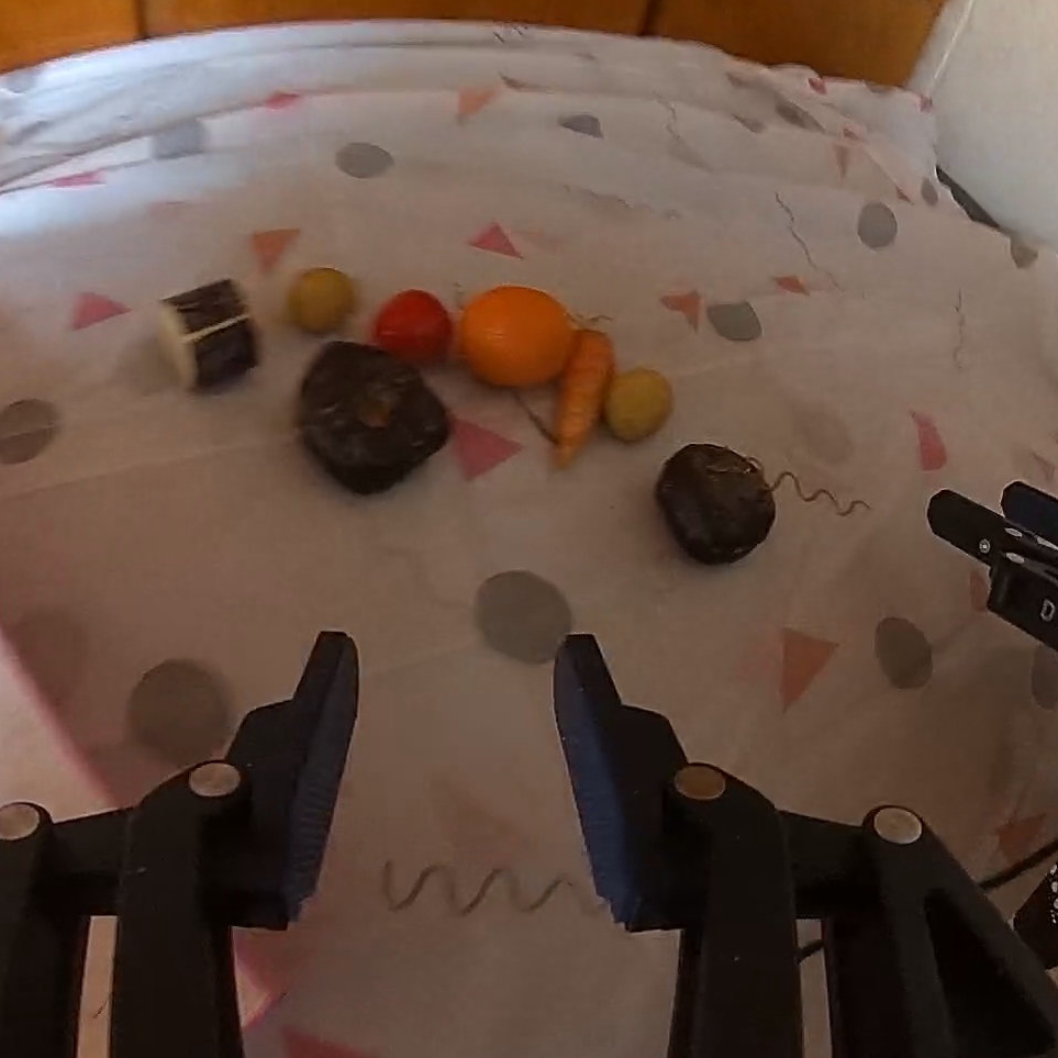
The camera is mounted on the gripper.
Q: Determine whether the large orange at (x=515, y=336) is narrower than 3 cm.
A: Nope
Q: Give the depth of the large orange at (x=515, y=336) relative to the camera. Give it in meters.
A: Approximately 0.233 m
